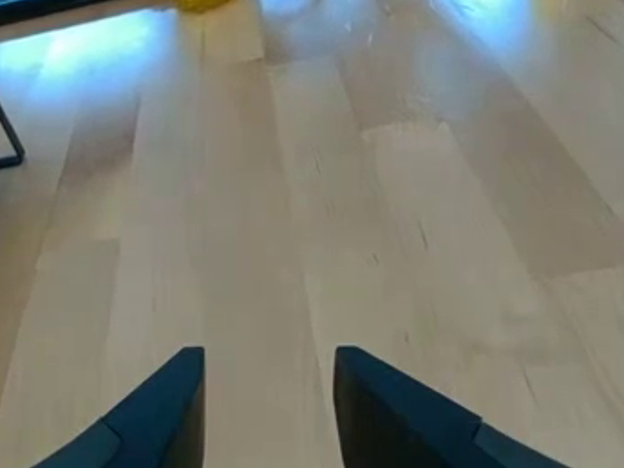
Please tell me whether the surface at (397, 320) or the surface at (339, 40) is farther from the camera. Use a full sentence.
Seen from the camera, of the surface at (397, 320) and the surface at (339, 40) the further one is the surface at (339, 40).

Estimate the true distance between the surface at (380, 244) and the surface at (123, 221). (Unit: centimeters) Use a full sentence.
Measured in 3D, the distance from the surface at (380, 244) to the surface at (123, 221) is 13.7 cm.

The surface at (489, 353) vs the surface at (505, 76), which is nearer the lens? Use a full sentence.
Of the surface at (489, 353) and the surface at (505, 76), the lower depth value goes to the surface at (489, 353).

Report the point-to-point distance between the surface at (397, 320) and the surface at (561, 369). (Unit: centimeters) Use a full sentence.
The estimated distance from the surface at (561, 369) to the surface at (397, 320) is 6.1 cm.

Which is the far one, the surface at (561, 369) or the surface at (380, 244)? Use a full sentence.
Between the surface at (561, 369) and the surface at (380, 244), the more distant from the lens is the surface at (380, 244).

